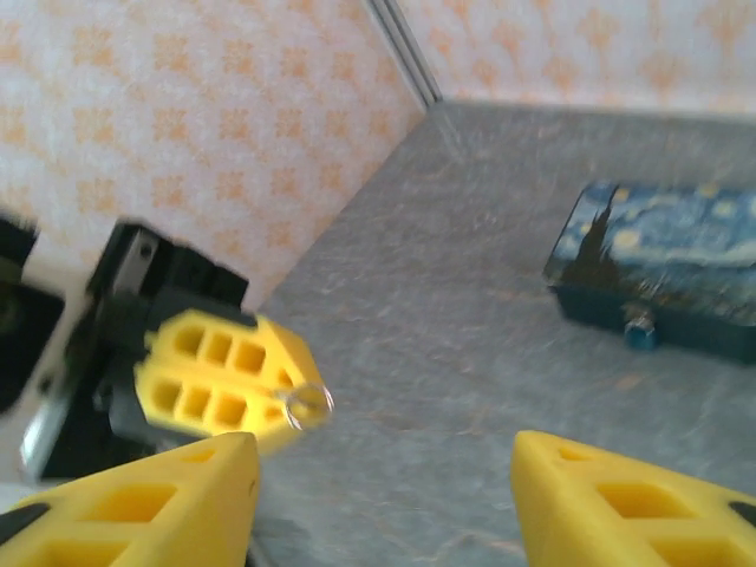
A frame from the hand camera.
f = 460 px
The TCP must translate sideways to align with the tiny teal-blue padlock at column 638, row 332, by 23 cm to the right.
The forward offset of the tiny teal-blue padlock at column 638, row 332 from the gripper's fingertips along the tool axis is 28 cm.
